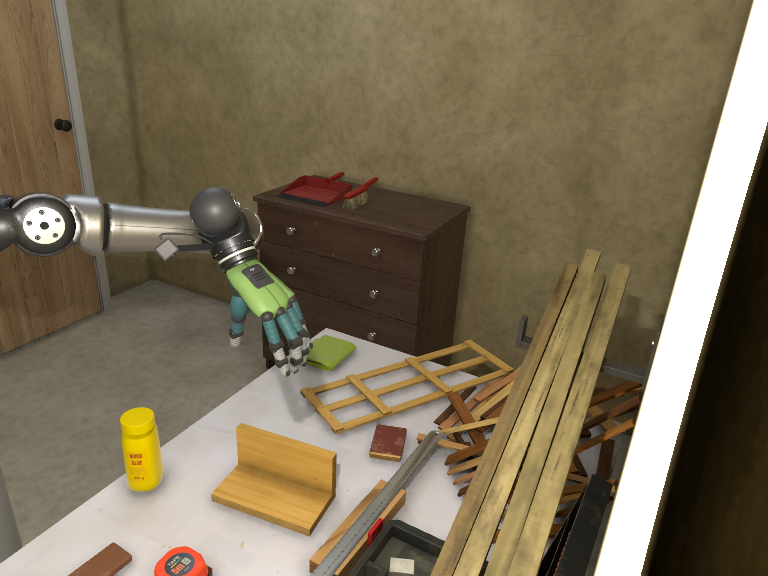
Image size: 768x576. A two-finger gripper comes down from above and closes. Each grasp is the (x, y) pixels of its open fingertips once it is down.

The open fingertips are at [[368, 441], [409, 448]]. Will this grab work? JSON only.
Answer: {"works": true}

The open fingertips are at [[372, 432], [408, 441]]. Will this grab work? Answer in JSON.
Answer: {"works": true}

